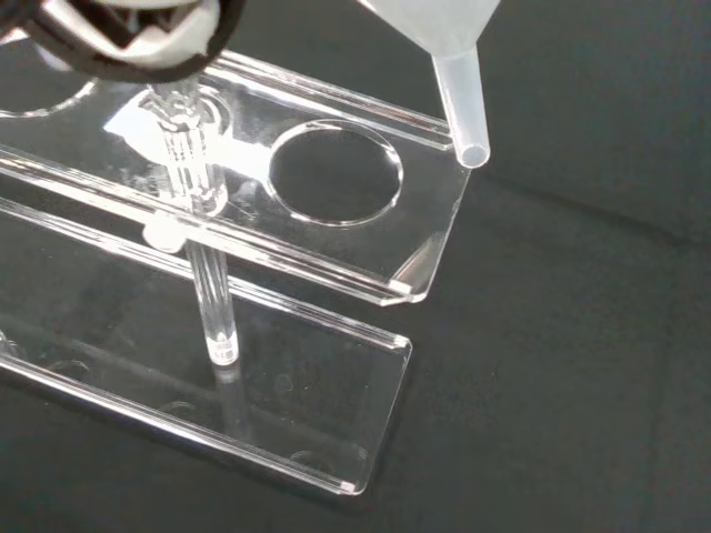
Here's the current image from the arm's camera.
Depth to the spot at pixel <287, 114>, please. -> Roughly 9.6 inches
Depth to the spot at pixel <642, 293>, please. -> Roughly 17.5 inches
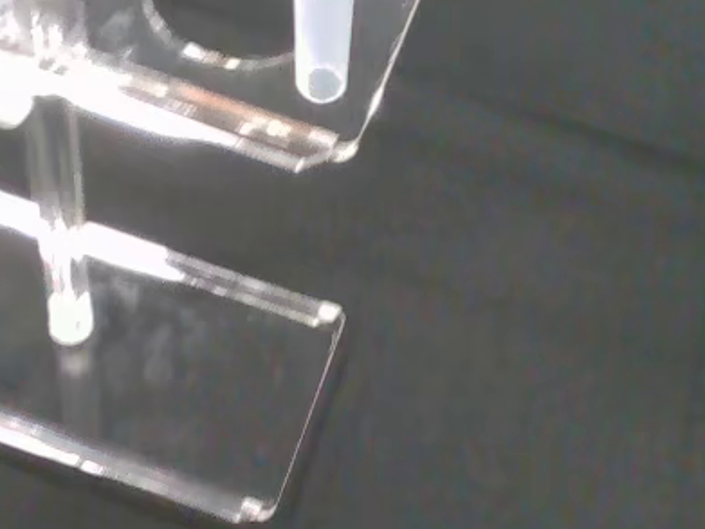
Depth to the spot at pixel <372, 148>, please. -> Roughly 20.3 inches
Depth to the spot at pixel <379, 40>, please. -> Roughly 11.1 inches
